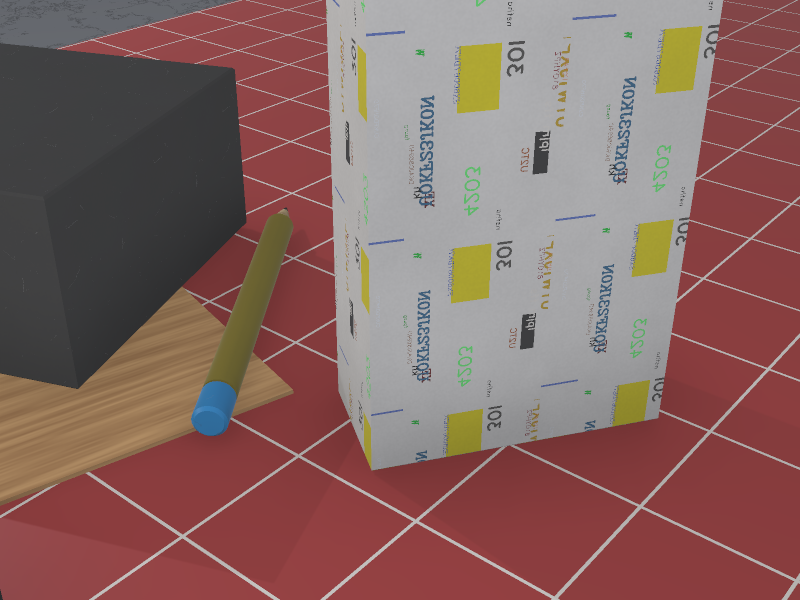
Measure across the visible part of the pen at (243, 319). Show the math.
Physical span ≈ 1.0 cm
Endpoints: (230, 315), (260, 326)
Apparent span = √((260 − 230)² + (326 − 315)²) = 32 px
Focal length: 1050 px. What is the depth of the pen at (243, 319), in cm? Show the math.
Depth = focal length × physical span ÷ apparent span = 1050 × 1.0 ÷ 32 = 32.8 cm
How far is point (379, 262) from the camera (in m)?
0.260
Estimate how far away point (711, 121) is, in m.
0.530
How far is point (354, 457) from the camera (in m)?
0.298
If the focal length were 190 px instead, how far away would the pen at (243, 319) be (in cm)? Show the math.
Depth = focal length × physical span ÷ apparent span = 190 × 1.0 ÷ 32 = 5.9 cm
